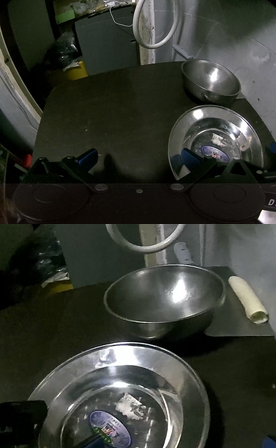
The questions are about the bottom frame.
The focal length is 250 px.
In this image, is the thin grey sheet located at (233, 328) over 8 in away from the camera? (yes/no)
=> yes
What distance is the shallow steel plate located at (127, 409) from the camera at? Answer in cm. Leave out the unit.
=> 19.4
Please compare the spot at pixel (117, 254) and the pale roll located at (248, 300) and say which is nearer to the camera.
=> pale roll located at (248, 300)
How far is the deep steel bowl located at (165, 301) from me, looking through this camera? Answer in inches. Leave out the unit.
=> 10.8
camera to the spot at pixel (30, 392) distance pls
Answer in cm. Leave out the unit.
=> 23.6
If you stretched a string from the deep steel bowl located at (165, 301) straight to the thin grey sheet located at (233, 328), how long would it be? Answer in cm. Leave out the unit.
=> 8.0
